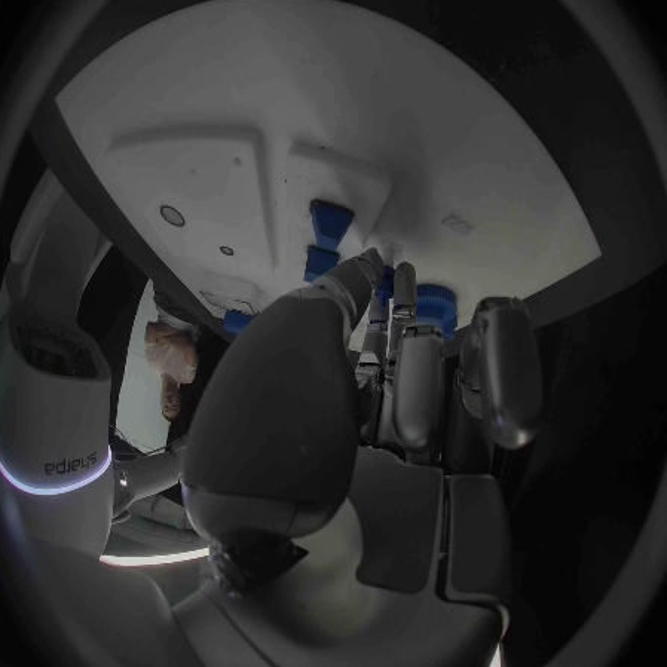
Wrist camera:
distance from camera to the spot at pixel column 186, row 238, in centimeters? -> Approx. 13.6 centimeters
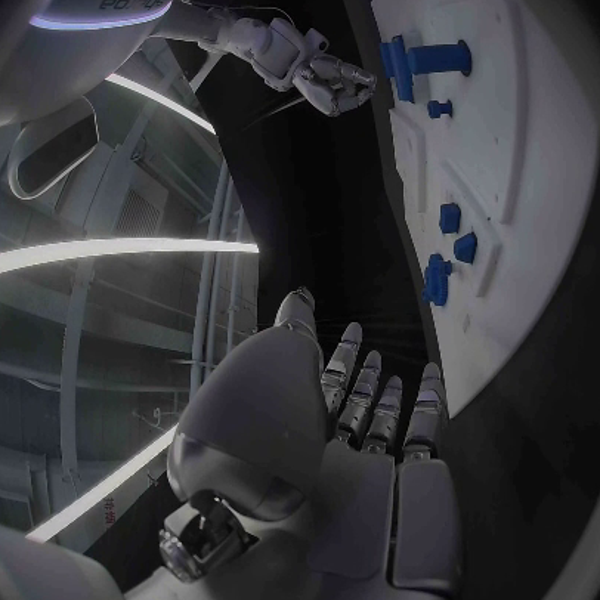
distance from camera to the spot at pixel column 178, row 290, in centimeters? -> Approx. 228.3 centimeters
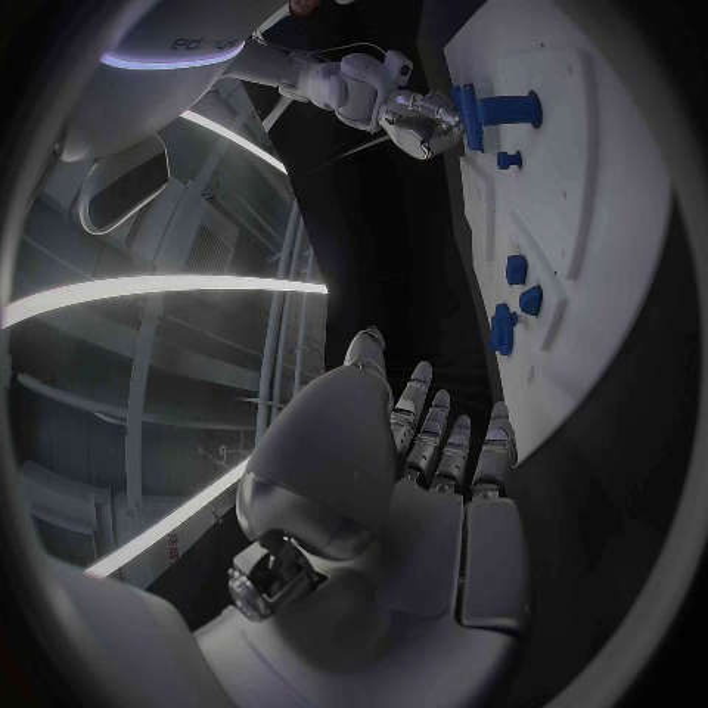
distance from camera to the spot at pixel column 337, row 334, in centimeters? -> Approx. 187.1 centimeters
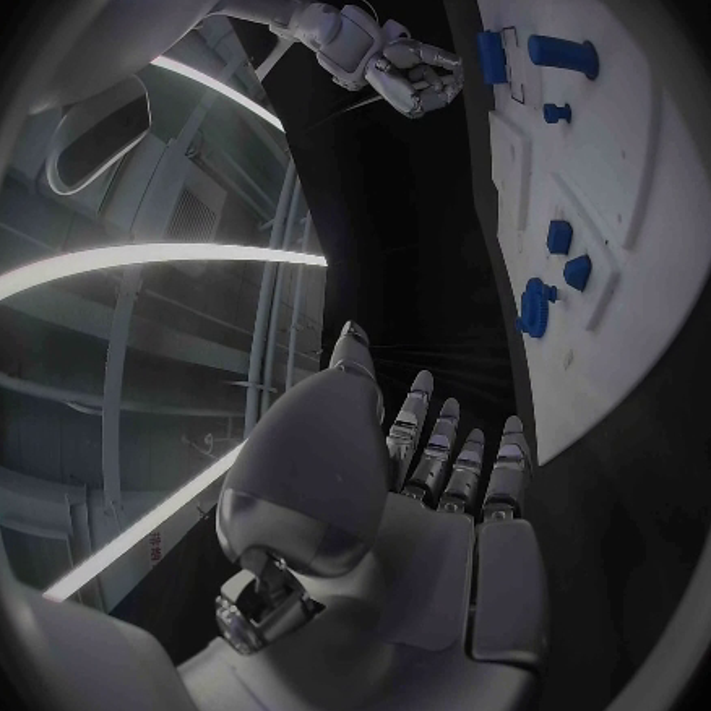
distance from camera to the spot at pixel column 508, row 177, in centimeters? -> Approx. 22.0 centimeters
